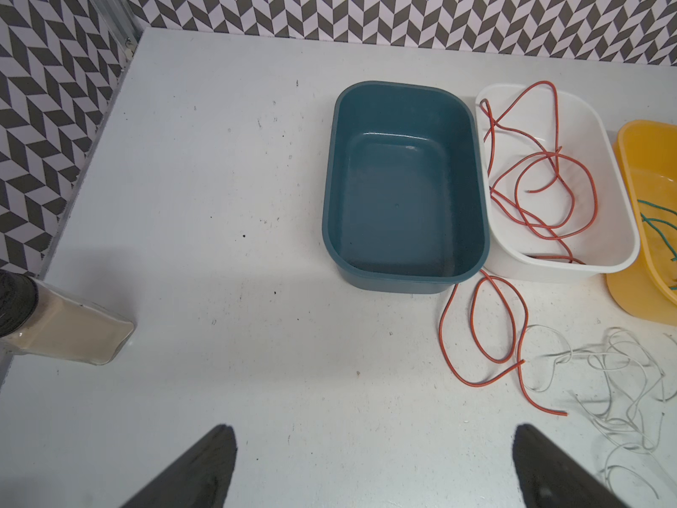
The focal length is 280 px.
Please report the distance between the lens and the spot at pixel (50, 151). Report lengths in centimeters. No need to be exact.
41 centimeters.
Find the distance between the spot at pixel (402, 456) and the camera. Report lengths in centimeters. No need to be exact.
26 centimeters.
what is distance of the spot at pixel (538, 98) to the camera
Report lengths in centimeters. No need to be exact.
40 centimeters.
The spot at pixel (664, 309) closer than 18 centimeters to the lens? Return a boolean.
False
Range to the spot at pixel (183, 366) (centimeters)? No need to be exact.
29 centimeters.
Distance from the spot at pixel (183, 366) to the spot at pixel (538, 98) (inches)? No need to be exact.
22 inches.
